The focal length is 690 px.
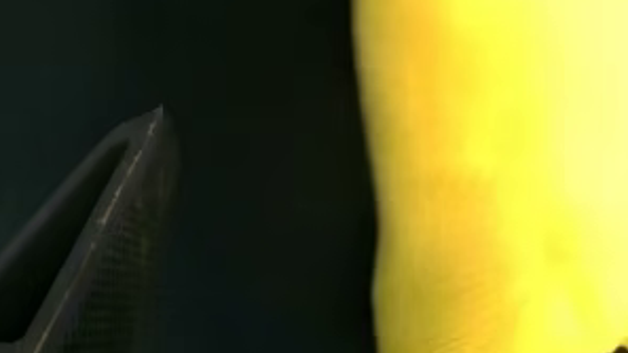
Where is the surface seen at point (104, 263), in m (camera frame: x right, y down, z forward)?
(-0.027, 0.011, 0.091)

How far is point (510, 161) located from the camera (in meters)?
0.191

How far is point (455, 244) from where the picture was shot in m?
0.189

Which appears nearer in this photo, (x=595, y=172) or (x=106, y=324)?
(x=106, y=324)

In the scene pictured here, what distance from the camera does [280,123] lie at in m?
0.229

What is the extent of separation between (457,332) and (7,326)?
133 millimetres

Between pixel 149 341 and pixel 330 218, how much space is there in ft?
0.227

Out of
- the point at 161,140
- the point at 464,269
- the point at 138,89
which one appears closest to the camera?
the point at 161,140

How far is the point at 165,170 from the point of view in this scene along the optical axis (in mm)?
118

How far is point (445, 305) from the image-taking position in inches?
7.42

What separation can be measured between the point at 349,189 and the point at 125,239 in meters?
0.139

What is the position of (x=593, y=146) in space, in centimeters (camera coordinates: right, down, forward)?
(8.2, -0.9, 19.7)

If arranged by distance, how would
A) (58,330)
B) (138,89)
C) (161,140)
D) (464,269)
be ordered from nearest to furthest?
(58,330) < (161,140) < (464,269) < (138,89)

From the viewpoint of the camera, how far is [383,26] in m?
0.195

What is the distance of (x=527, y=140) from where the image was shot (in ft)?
0.631

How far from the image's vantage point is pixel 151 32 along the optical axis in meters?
0.222

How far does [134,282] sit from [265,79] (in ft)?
0.446

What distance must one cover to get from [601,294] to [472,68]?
0.074 meters

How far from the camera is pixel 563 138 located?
0.194 meters

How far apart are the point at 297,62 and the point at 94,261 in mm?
155

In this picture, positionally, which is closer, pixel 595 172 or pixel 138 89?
pixel 595 172

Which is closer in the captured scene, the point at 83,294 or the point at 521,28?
the point at 83,294

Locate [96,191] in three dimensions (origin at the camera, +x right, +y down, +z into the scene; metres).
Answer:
(-0.031, 0.002, 0.100)
